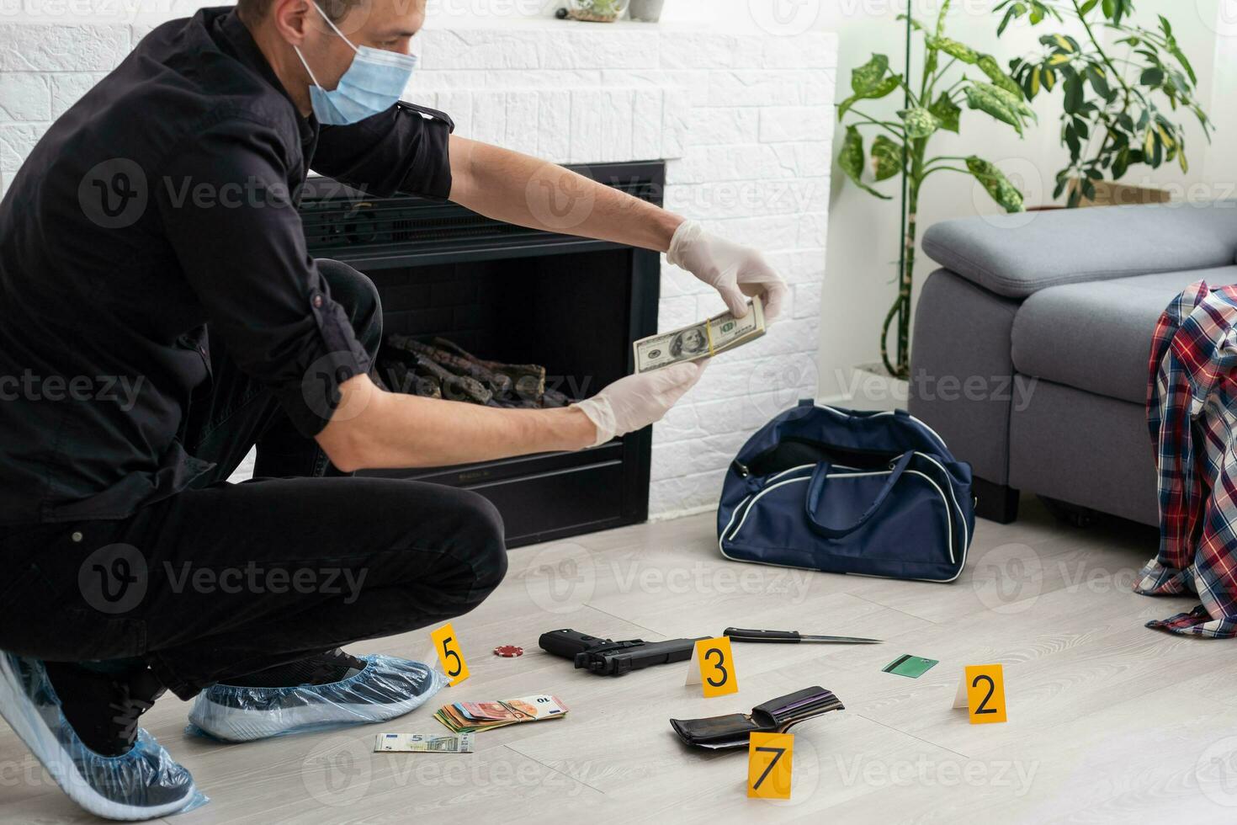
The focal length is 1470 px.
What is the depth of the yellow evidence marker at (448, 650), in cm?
218.0
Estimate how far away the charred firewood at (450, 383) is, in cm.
283.0
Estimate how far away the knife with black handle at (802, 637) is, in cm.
235.2
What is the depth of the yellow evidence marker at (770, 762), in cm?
181.2
